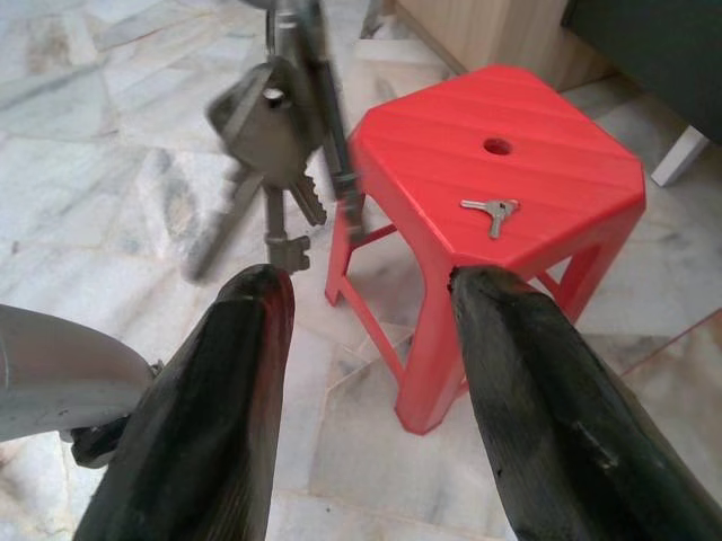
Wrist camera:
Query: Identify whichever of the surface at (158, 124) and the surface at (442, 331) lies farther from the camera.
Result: surface at (158, 124)
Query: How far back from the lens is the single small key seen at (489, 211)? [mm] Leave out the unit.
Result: 451
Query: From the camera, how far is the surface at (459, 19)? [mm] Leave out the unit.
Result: 1069
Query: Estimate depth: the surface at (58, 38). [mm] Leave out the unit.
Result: 1383
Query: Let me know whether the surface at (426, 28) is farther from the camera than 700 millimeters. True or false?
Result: True
